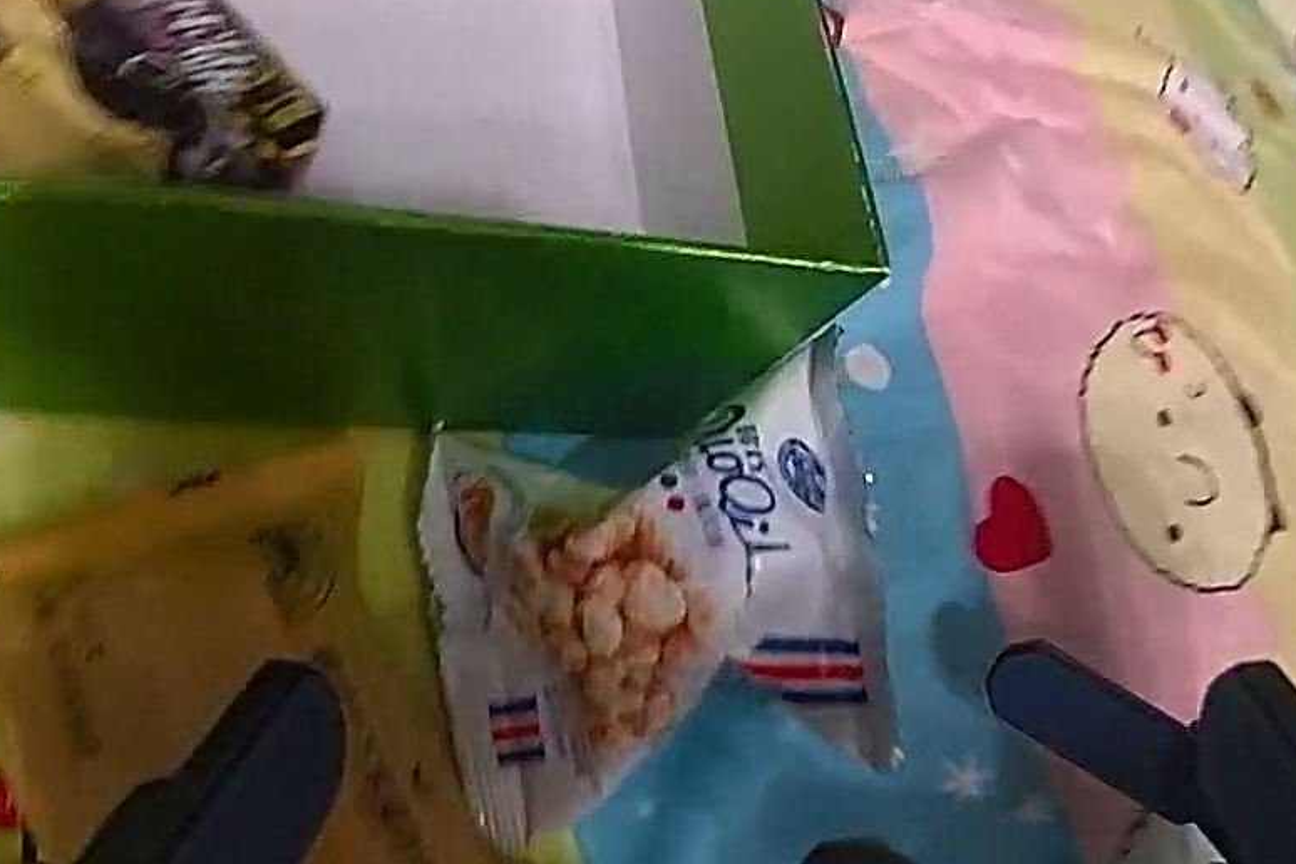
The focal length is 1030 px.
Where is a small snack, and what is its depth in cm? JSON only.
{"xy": [591, 618], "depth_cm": 14.9}
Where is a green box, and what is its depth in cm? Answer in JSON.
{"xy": [163, 302], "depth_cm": 11.5}
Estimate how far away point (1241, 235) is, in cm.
39.4
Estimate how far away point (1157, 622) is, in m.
0.267
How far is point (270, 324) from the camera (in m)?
0.129
